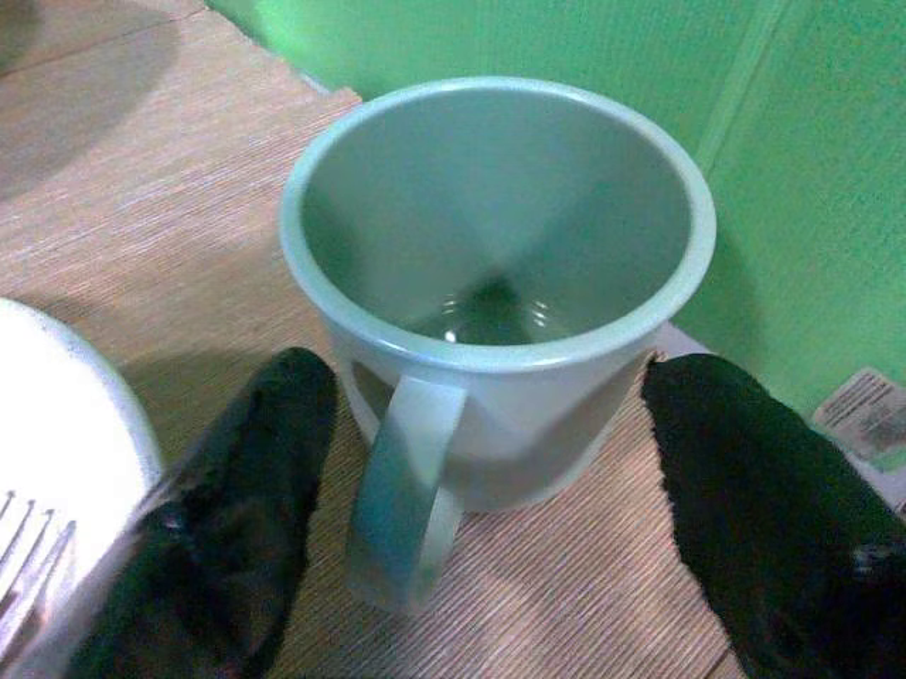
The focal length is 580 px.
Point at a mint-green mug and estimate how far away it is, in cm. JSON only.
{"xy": [496, 239], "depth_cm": 16.7}
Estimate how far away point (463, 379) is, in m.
0.092
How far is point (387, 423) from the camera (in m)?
0.091
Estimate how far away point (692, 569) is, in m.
0.083
